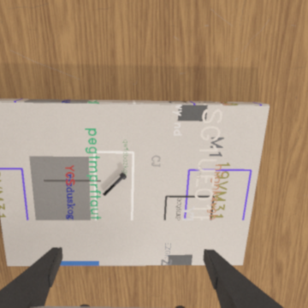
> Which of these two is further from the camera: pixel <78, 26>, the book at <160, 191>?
It's the book at <160, 191>.
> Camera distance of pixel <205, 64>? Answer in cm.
Close to 21.9 cm.
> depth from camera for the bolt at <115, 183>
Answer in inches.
Its depth is about 8.7 in.
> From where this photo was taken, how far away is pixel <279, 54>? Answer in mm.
Somewhere near 223 mm.
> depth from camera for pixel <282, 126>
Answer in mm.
Estimated at 242 mm.
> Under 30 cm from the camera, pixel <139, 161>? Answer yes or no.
yes
